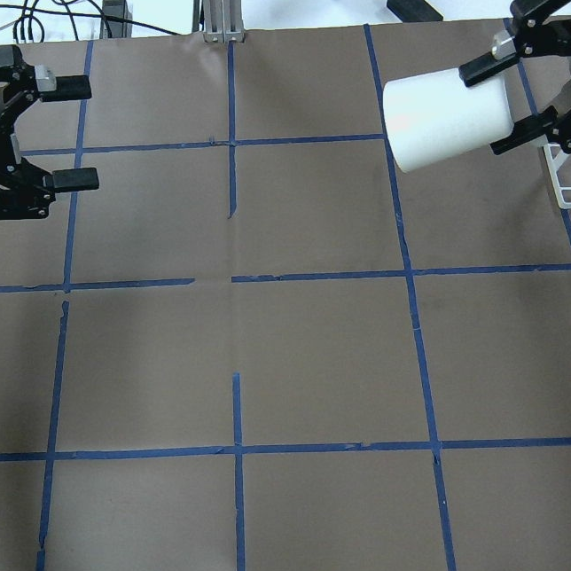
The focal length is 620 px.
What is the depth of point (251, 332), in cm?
84.9
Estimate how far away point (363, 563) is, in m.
0.720
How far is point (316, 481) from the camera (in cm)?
76.6
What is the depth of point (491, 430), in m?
0.775
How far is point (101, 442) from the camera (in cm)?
79.9
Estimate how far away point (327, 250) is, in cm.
89.7
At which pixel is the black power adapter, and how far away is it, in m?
(403, 1), 1.163 m
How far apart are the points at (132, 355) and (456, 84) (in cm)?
54.2
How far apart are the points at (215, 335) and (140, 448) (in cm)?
17.9
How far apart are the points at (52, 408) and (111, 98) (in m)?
0.523
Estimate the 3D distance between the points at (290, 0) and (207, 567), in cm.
102.5
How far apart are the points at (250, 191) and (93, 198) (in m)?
0.241
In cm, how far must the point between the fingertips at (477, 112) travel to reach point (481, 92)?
2.7
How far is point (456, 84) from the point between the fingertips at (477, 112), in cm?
3.2
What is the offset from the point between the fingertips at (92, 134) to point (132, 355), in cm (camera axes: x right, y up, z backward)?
-1.7, -21.5, -34.3
